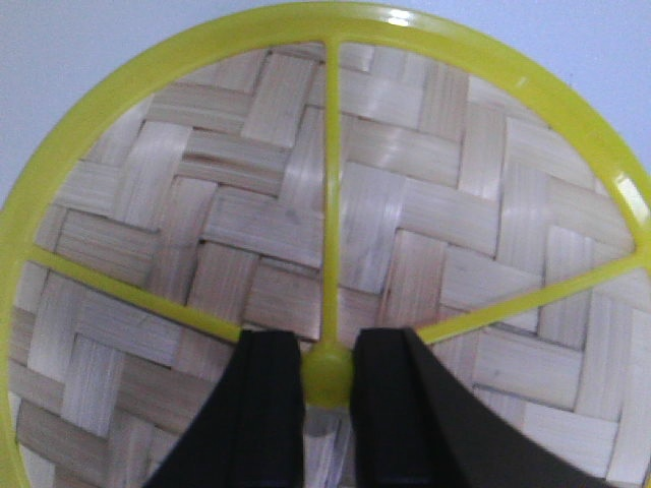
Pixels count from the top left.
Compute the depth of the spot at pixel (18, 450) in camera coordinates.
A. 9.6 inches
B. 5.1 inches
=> B.
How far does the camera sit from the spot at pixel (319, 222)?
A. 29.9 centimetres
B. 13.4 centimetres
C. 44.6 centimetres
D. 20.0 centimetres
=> B.
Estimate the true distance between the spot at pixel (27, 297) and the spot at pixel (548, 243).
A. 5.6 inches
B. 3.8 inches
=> A.
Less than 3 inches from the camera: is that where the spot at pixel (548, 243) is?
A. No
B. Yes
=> A.
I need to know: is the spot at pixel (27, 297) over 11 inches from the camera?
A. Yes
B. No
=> B.
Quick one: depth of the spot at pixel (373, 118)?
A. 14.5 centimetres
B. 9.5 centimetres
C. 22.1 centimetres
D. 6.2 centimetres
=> A.
